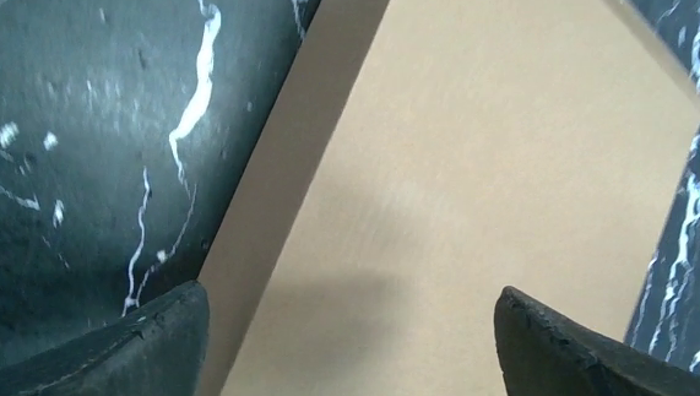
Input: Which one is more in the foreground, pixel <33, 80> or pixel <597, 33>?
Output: Pixel <33, 80>
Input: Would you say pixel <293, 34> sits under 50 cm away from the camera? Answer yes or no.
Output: Yes
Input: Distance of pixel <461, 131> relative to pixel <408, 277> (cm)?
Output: Approx. 5.3 cm
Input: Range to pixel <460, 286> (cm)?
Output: Approx. 18.7 cm
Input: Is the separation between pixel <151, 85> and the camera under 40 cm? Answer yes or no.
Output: Yes
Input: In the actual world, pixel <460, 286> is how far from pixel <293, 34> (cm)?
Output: Approx. 11.7 cm
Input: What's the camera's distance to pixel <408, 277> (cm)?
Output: Approx. 17.5 cm
